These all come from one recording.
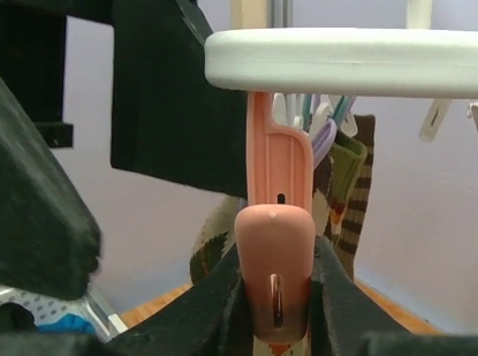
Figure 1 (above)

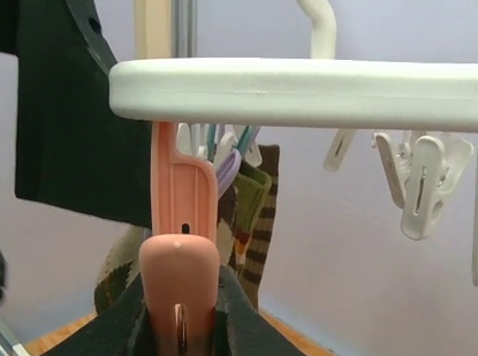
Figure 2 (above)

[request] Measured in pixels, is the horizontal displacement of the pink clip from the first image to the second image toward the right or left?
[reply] Left
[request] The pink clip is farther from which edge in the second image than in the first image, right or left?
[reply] Right
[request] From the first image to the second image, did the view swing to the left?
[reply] No
